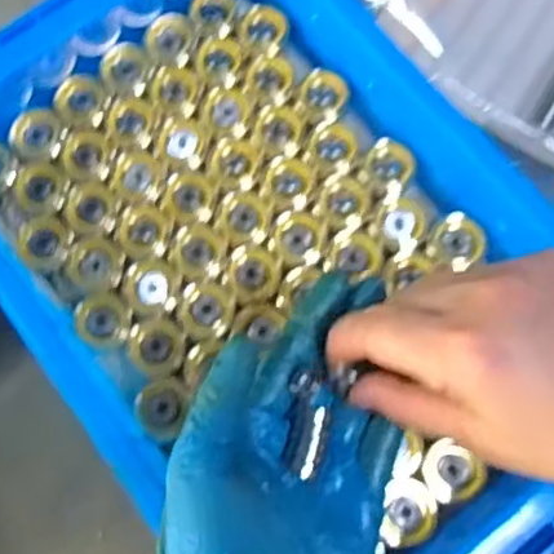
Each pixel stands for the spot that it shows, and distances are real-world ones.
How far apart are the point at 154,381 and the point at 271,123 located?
157 mm

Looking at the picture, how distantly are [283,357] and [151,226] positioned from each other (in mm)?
135

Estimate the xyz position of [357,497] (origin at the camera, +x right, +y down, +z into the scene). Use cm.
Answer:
(3.0, 8.6, 31.4)

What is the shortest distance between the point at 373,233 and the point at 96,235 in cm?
15.3

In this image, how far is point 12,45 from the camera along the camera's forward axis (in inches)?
15.56

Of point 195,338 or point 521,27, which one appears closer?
point 195,338

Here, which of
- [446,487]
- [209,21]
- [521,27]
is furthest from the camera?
[521,27]

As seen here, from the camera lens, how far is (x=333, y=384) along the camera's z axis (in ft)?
1.07

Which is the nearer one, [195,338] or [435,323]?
[435,323]

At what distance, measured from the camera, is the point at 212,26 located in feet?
1.46

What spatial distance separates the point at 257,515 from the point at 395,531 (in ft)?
0.42

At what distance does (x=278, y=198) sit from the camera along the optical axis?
16.91 inches

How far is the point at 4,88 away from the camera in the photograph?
0.42 meters

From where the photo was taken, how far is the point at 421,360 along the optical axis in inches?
10.62

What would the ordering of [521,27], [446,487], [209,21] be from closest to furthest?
[446,487], [209,21], [521,27]

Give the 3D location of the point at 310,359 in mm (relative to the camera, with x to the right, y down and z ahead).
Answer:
(13, 34, 325)

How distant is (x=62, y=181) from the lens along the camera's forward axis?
0.42 m

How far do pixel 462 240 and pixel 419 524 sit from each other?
0.478 feet

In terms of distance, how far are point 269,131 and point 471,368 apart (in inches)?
8.52

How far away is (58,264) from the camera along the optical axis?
0.42 m

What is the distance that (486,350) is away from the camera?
25.5 centimetres

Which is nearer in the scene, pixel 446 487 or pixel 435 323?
pixel 435 323

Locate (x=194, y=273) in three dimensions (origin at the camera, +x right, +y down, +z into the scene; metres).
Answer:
(-0.047, -0.003, 0.424)
